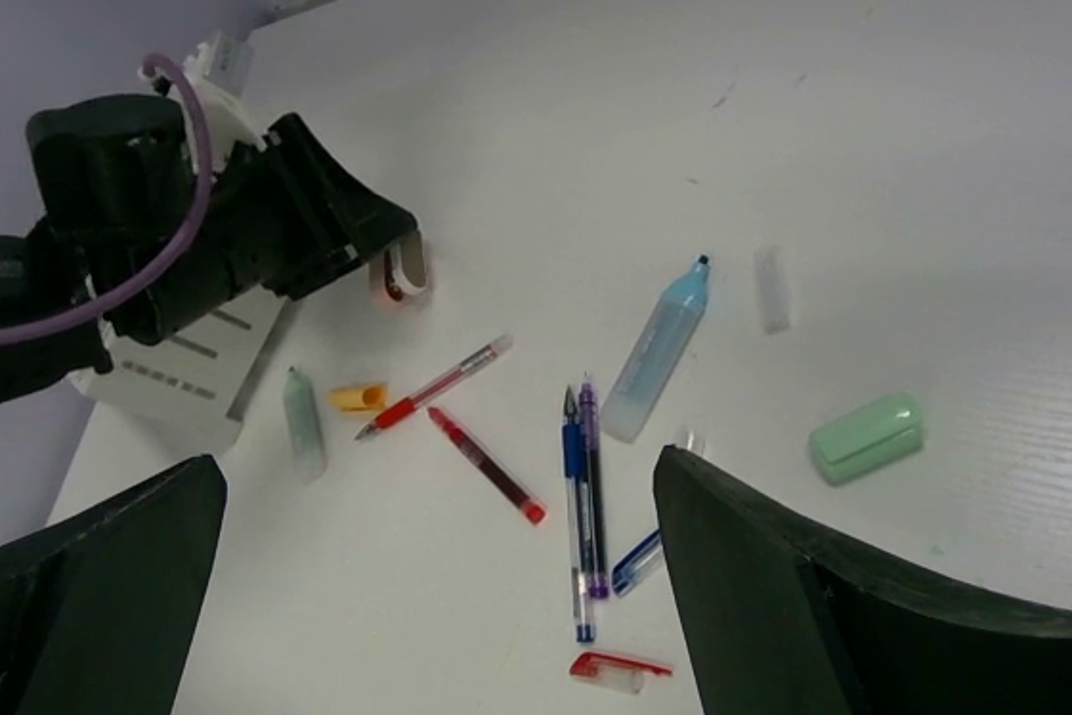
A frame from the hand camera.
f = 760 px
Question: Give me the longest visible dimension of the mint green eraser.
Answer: Approx. 4.5 cm

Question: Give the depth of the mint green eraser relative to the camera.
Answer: Approx. 30.5 cm

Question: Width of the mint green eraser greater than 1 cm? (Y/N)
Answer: Y

